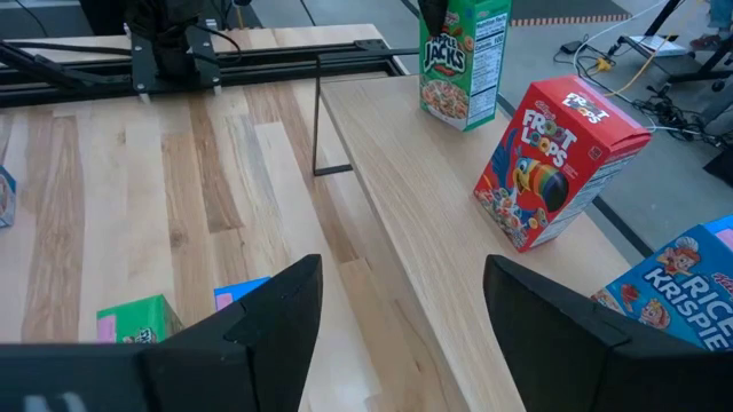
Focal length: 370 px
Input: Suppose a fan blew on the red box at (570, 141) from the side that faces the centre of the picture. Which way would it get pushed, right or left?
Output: right
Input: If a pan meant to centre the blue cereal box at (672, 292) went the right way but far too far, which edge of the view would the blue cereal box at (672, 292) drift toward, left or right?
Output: left
